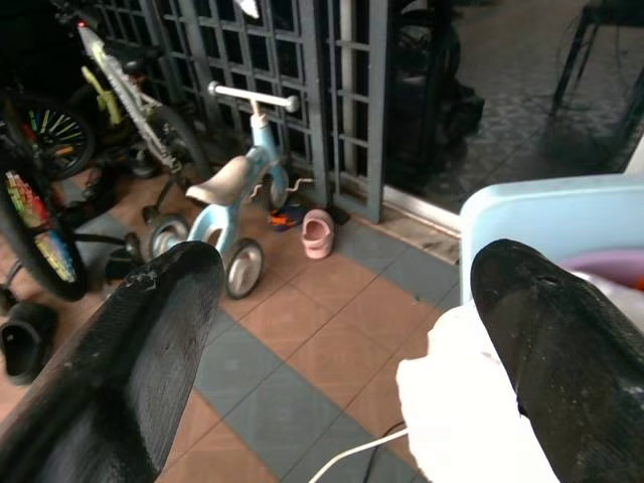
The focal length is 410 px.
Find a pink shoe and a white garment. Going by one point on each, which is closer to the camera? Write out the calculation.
Pink shoe: pixel (317, 233), depth ≈ 121.3 cm
White garment: pixel (467, 407), depth ≈ 29.5 cm
Compare the depths: 29.5 < 121.3
Answer: white garment
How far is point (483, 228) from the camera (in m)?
0.382
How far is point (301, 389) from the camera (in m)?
0.912
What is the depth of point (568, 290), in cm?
7.2
